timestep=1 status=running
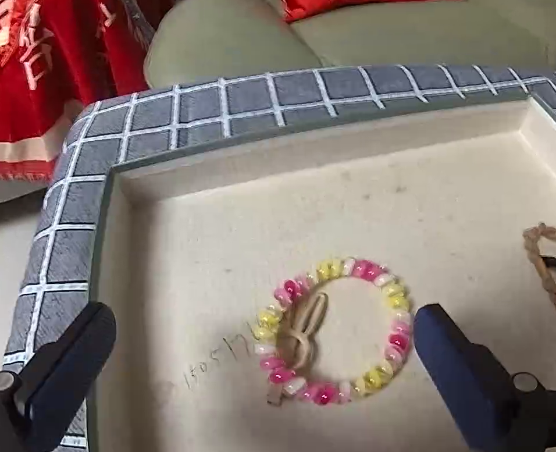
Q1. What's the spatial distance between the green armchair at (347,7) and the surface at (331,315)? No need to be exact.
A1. 648 mm.

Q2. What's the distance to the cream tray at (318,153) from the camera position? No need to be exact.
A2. 207 mm.

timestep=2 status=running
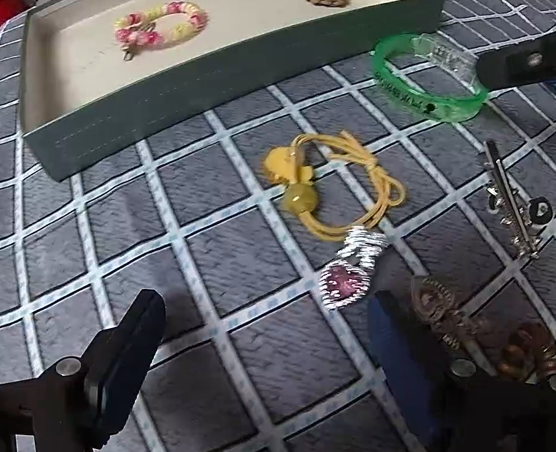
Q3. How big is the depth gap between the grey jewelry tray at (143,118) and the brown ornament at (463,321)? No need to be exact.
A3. 42 mm.

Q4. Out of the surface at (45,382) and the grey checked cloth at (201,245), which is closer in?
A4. The surface at (45,382).

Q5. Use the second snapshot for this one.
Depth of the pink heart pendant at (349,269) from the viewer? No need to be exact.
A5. 131 mm.

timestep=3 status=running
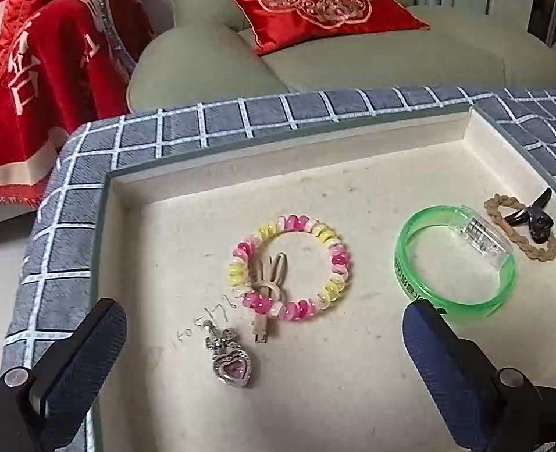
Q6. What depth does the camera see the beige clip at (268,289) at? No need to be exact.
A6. 188 mm.

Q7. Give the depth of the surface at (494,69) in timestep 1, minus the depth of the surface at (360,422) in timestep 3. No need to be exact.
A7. 135 mm.

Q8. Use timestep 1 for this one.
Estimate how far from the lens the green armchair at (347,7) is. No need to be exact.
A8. 597 mm.

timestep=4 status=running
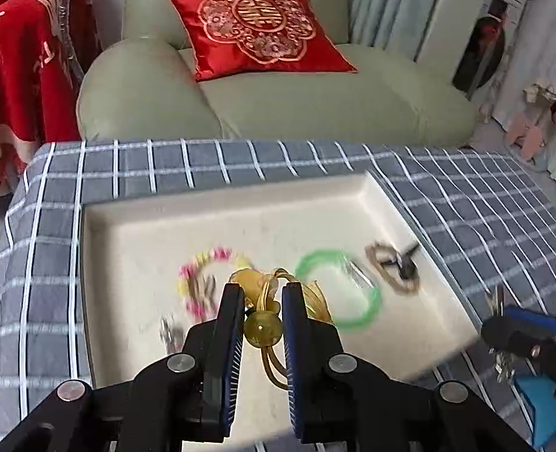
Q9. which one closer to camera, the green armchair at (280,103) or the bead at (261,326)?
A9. The bead.

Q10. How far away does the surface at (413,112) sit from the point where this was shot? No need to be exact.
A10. 798 mm.

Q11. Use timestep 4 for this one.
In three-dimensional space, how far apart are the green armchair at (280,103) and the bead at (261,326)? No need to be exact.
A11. 649 mm.

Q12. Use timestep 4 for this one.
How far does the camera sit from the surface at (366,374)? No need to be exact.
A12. 78 mm.

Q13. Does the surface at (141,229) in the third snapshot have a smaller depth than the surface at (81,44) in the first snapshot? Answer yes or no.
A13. Yes.

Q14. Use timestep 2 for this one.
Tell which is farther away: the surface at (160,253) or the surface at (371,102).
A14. The surface at (371,102).

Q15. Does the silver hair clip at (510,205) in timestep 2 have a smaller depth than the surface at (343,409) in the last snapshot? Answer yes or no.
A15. No.

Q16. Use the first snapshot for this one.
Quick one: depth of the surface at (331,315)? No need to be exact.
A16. 160 mm.

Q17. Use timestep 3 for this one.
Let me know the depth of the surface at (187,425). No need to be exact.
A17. 145 mm.

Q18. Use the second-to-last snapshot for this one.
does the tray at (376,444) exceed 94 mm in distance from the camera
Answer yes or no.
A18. Yes.

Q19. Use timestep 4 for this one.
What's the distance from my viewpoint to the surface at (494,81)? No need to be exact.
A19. 1960 mm.

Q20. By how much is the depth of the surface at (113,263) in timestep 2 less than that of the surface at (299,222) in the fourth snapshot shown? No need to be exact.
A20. 212 mm.

